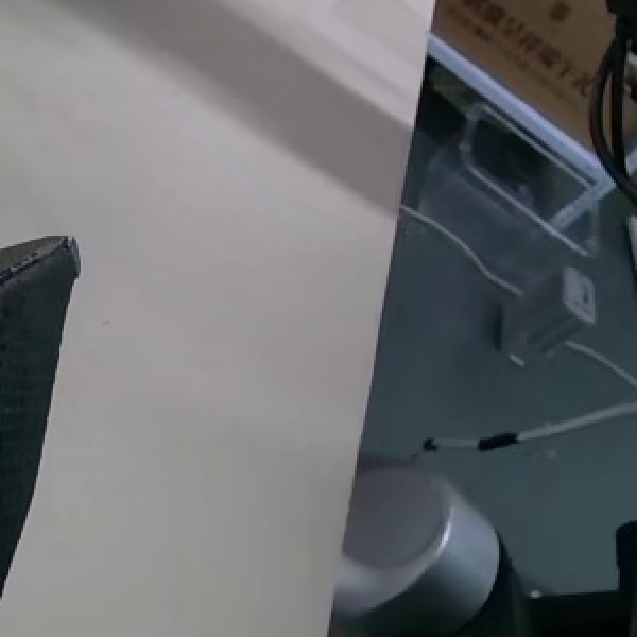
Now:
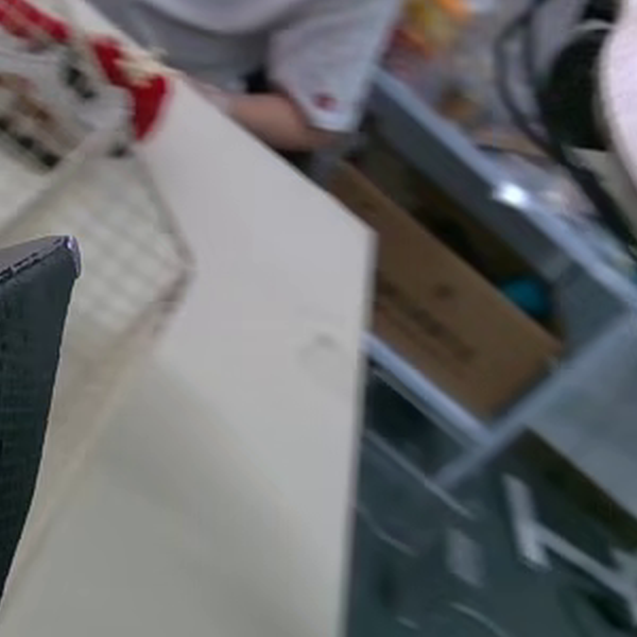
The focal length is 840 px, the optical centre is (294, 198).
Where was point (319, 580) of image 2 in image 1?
[355, 269]
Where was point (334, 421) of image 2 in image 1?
[391, 80]
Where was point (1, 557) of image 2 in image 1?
on the gripper
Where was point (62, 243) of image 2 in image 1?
on the gripper
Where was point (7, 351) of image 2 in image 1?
on the gripper
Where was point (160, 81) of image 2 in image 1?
out of view
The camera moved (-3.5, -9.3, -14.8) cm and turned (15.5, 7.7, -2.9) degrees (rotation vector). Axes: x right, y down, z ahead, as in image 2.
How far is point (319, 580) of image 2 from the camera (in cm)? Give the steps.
Match in image 1: (355, 269)
Lens distortion: small
Corrected for the turn = (355, 269) rotated by (-15.5, -7.7, 2.9) degrees = (232, 510)
Parallax in x = 232 − 319 = -87 px
Pixels from centre = 232 − 294 = -62 px
Depth = (focal length × move right − pixels from centre × move ahead) / parallax = (840 × (-3.5) − (-62) × (-14.8)) / (-87) = (-2940 − 917.6) / (-87) = -3857.6 / (-87) = 44.3 cm
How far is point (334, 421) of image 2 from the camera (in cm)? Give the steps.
Match in image 1: (391, 80)
Lens distortion: small
Corrected for the turn = (391, 80) rotated by (-15.5, -7.7, 2.9) degrees = (277, 311)
Parallax in y = 311 − 421 = -110 px
Pixels from centre = 311 − 198 = 113 px
Depth = (focal length × move down − pixels from centre × move ahead) / parallax = (840 × (-9.3) − 113 × (-14.8)) / (-110) = (-7812 − (-1672.4)) / (-110) = -6139.6 / (-110) = 55.8 cm
